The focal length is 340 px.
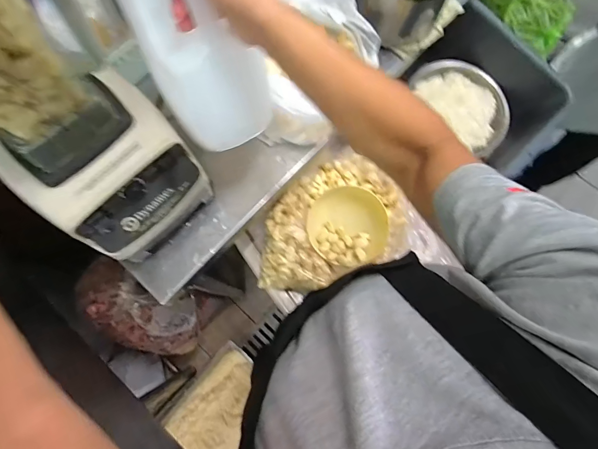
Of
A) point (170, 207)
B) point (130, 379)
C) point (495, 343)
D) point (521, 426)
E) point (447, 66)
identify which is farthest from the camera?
point (130, 379)

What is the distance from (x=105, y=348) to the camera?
3.573 feet

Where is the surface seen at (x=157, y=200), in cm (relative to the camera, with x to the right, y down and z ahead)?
(-19.3, -3.3, 46.2)

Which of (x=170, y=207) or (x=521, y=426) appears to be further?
(x=170, y=207)

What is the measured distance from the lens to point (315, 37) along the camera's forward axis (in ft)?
0.98

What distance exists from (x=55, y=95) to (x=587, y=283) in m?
0.46

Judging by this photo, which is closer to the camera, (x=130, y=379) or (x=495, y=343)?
(x=495, y=343)

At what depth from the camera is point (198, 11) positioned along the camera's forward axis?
1.090ft

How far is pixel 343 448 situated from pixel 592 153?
1284mm

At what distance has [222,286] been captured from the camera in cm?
134.9

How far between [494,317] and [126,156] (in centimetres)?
41.2

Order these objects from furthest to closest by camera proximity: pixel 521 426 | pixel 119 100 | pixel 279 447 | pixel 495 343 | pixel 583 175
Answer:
pixel 583 175, pixel 119 100, pixel 279 447, pixel 495 343, pixel 521 426

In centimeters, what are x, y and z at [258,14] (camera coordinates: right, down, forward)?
(-3.5, -18.1, 29.2)

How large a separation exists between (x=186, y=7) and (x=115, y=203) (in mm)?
239

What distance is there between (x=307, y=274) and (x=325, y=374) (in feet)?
1.27

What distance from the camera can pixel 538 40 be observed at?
2.831ft

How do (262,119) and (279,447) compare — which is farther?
(262,119)

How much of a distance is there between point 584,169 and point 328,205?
150.2 cm

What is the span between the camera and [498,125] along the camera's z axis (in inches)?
33.32

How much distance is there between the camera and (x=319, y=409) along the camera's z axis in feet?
0.77

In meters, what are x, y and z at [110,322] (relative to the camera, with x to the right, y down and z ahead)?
(-0.424, 0.221, 0.761)

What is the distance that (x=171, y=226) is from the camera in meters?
0.51

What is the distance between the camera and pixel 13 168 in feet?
1.30
